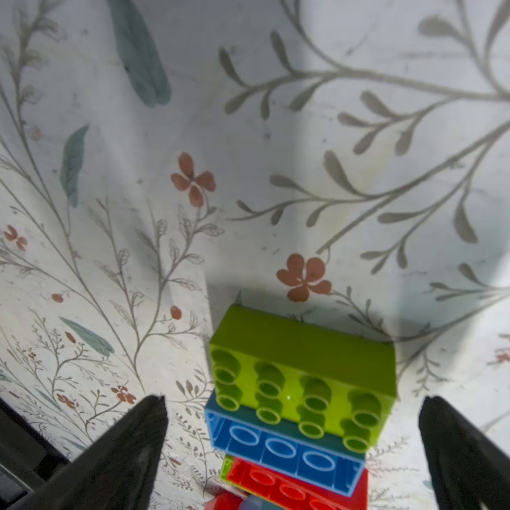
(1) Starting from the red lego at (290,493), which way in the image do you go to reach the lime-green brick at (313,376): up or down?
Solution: up
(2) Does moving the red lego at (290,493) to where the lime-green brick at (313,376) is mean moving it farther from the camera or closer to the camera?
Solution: closer
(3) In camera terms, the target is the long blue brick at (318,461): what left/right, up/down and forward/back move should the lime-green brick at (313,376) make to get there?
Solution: right by 0.4 cm, down by 4.4 cm, forward by 2.5 cm
